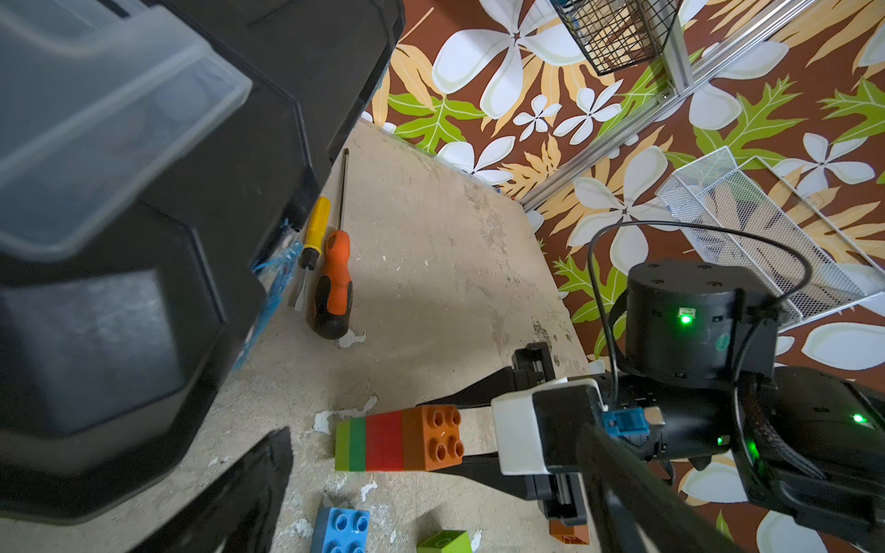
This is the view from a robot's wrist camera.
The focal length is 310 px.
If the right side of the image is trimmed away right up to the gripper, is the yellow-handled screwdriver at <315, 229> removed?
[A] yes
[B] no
[B]
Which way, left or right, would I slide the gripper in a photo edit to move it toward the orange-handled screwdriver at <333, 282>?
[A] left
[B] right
[A]
